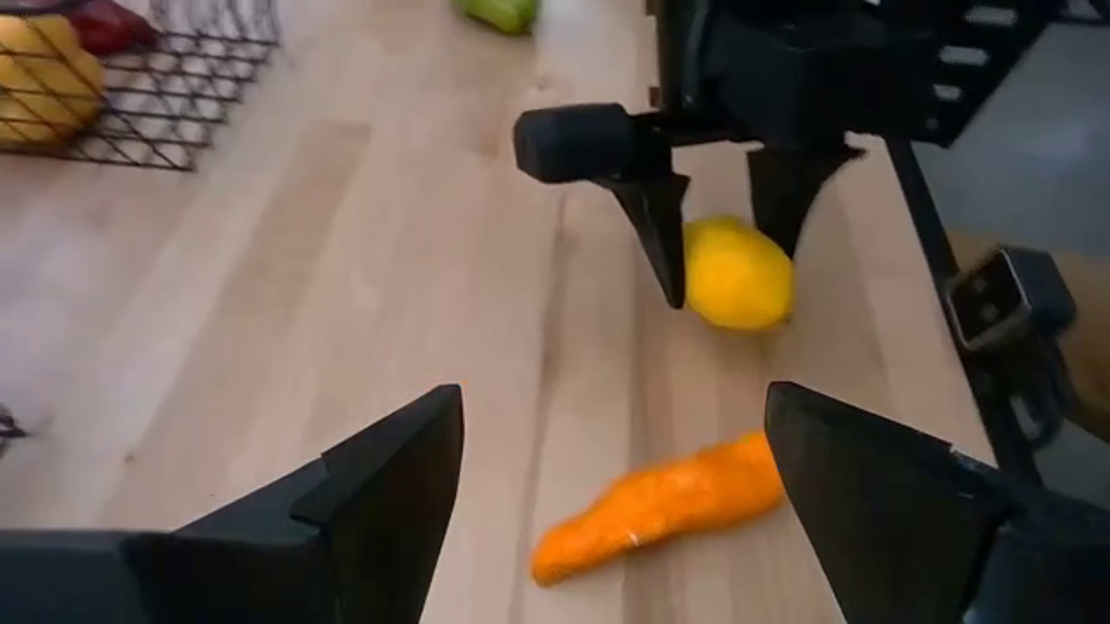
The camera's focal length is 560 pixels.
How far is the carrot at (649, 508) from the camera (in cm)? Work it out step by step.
True span ≈ 2.8 cm
Edge pixels: (638, 472), (660, 540)
Apparent span = √((660 − 638)² + (540 − 472)²) = 71 px
Distance = focal length × true span ÷ apparent span = 560 × 2.8 ÷ 71 = 22.1 cm
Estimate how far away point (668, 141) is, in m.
0.24
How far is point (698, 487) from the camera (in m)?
0.23
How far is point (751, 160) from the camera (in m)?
0.29
